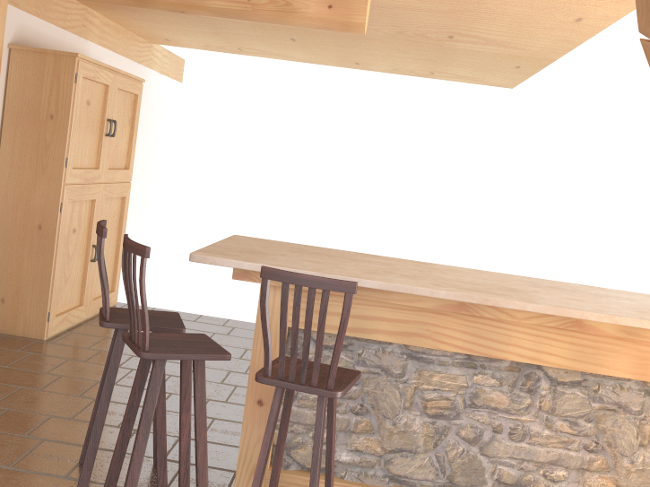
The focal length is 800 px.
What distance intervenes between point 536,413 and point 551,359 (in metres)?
0.31

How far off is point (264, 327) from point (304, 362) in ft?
0.71

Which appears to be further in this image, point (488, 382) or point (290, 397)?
point (488, 382)

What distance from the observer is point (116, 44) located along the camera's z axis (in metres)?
8.92

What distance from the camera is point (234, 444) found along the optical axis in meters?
4.91

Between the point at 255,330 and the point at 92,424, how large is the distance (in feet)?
3.56

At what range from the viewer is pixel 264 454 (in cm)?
341

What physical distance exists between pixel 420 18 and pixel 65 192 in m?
3.25

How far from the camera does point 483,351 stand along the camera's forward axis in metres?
3.91

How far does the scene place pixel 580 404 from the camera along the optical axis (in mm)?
3936

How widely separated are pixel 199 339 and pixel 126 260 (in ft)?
1.82

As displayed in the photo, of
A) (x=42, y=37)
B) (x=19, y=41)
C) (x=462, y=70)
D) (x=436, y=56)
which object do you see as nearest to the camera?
(x=19, y=41)

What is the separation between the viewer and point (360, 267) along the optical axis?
4.19 meters

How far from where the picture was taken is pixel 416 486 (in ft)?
13.4

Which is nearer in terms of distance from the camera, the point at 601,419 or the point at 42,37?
the point at 601,419

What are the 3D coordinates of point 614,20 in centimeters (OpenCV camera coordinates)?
(202, -156, 554)

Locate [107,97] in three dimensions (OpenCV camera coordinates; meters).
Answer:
(-2.01, -1.35, 7.24)

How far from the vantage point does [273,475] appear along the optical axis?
371cm

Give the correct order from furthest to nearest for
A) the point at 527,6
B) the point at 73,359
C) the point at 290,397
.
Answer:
1. the point at 73,359
2. the point at 527,6
3. the point at 290,397

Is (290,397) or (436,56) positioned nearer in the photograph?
(290,397)

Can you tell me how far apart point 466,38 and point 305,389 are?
4574mm

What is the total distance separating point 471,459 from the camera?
4.00 m

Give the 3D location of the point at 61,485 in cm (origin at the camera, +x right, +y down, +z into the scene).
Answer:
(-132, 121, 400)
